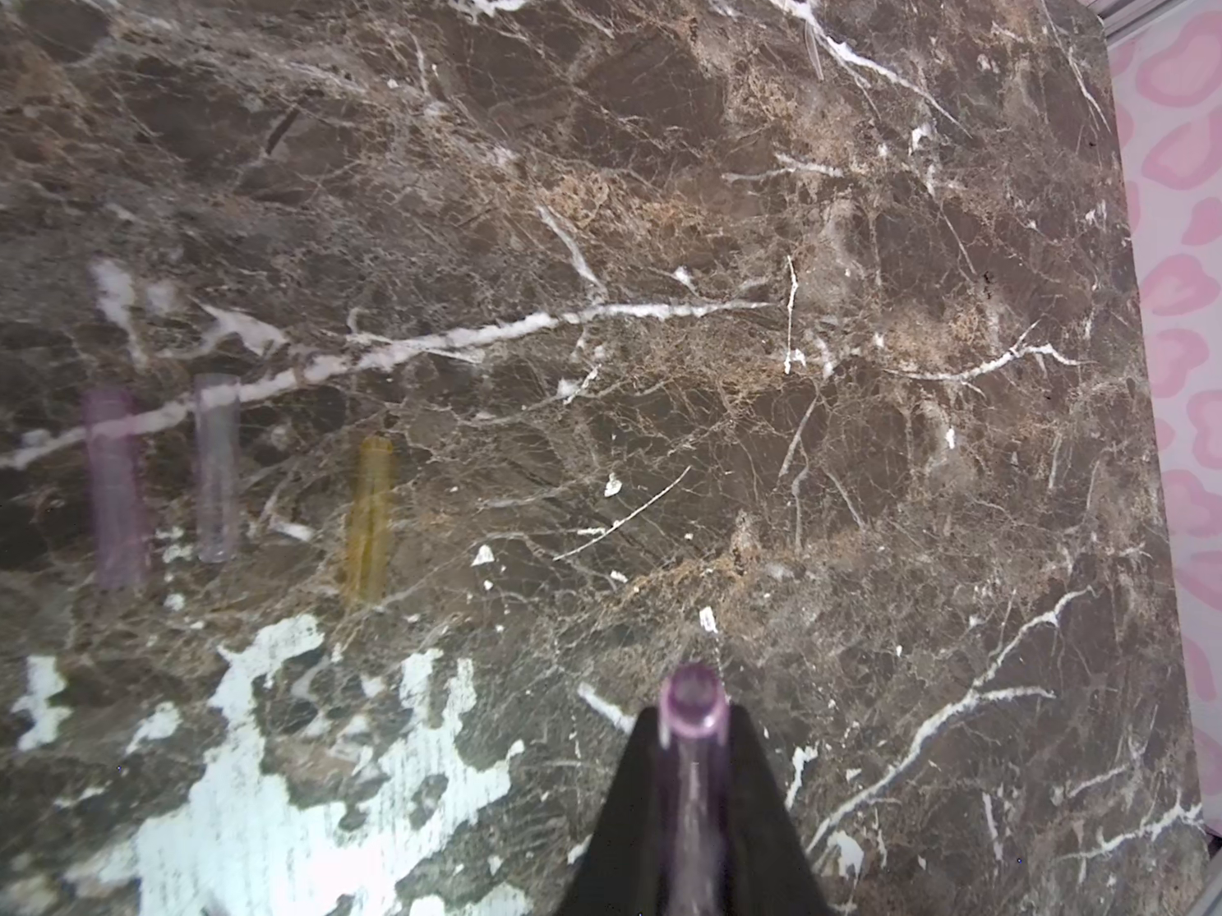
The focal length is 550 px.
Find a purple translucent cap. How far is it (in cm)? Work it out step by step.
Position in the image: (695, 708)
Edges: (691, 738), (698, 663)
Apparent size = √((698 - 691)² + (738 - 663)²) = 75 px
Actual size ≈ 1.1 cm
Depth = focal length × actual size / apparent size = 550 × 1.1 / 75 = 8.1 cm
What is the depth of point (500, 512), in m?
0.193
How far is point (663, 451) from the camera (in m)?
0.228
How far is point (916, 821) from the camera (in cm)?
28.5
